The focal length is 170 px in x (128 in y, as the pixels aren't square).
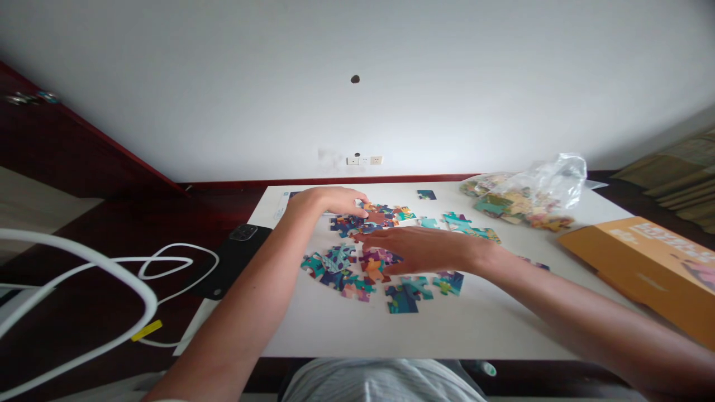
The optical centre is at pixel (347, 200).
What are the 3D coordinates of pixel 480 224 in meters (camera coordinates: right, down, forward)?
(0.300, 0.072, 0.390)

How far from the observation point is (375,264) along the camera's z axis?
32.3 centimetres

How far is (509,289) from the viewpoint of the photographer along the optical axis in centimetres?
18.7

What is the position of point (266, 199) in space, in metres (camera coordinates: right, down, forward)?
(-0.233, -0.002, 0.494)

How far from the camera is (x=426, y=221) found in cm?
40.3

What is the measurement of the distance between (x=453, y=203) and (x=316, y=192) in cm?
37.2

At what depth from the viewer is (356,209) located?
0.308 meters

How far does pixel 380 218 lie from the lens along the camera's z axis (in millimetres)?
404

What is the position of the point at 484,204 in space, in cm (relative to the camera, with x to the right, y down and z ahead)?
(32.8, 1.4, 41.6)

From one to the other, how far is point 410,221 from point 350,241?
0.156 metres

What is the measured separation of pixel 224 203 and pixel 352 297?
5.427 ft

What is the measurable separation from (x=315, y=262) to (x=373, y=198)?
0.812ft

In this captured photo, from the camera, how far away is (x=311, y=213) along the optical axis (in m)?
0.238

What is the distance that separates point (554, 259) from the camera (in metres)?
0.327

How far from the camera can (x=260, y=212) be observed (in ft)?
1.501

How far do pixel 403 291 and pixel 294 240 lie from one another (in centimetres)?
22.1

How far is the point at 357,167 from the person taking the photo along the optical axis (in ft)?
4.524

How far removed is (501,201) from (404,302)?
1.149ft
